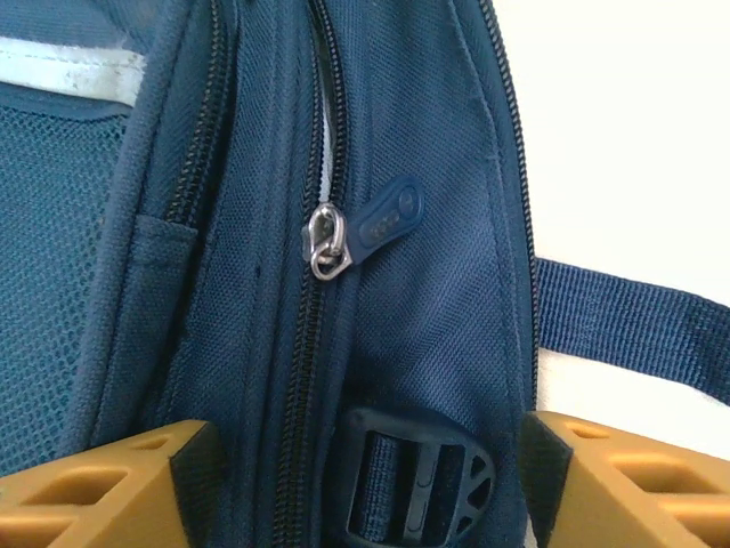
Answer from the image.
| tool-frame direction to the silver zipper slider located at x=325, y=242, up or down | up |
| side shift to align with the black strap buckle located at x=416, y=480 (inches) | right by 0.4 |
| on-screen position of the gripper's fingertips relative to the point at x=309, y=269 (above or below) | below |
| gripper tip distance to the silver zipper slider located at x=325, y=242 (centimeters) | 4.3 |
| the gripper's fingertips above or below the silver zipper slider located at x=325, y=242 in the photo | below |
